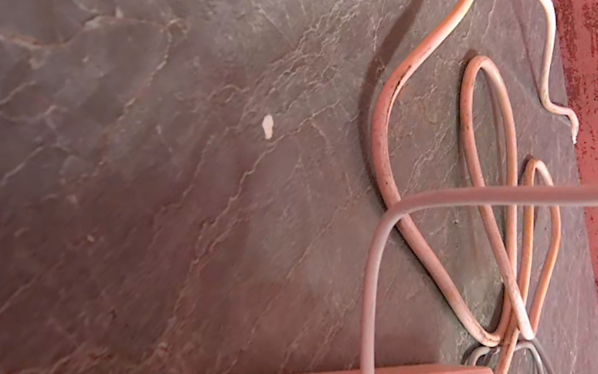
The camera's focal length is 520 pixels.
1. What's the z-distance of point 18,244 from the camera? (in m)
0.11
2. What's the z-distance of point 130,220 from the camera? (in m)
0.13
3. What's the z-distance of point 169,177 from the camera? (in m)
0.14
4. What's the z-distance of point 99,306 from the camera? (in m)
0.12
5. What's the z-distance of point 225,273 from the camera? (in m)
0.15
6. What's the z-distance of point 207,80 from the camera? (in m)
0.15
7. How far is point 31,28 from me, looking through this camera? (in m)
0.11
